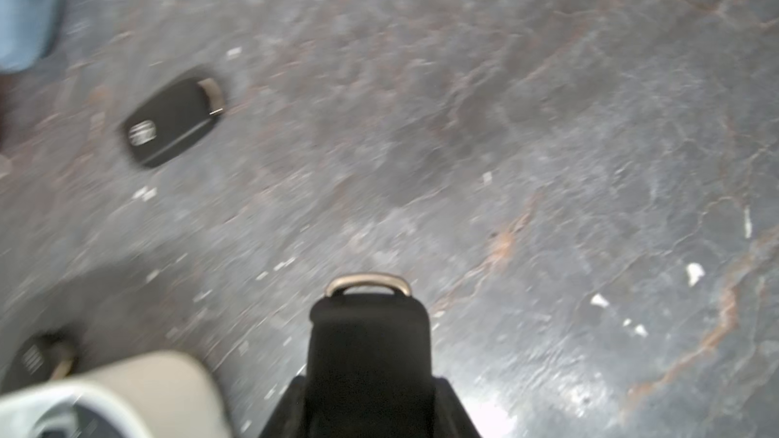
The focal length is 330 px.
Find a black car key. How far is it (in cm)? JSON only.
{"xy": [177, 116], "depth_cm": 20.3}
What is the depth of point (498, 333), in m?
0.187
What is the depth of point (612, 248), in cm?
17.6
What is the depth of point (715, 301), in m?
0.168
